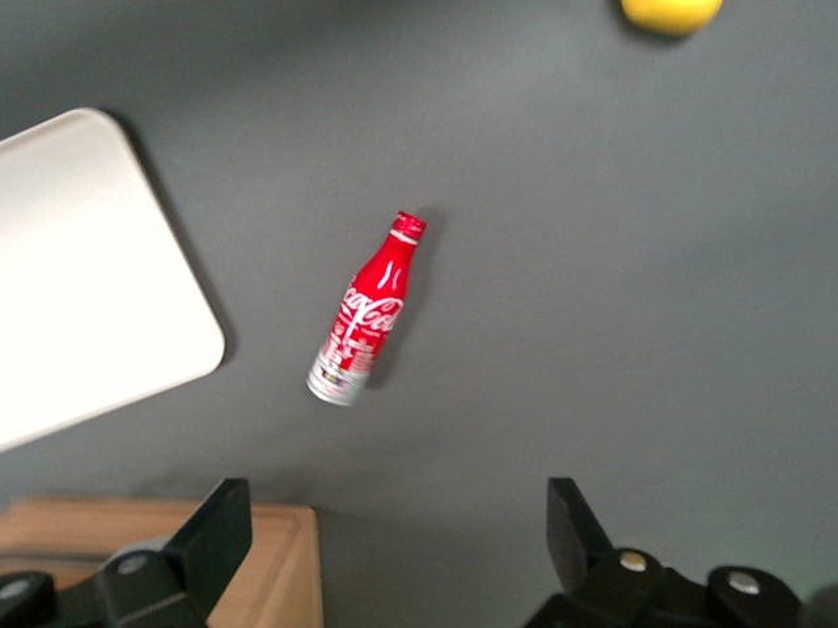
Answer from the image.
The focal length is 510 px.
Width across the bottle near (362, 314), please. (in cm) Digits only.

5.2

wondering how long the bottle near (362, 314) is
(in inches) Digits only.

7.5

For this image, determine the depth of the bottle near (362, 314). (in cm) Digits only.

44.2

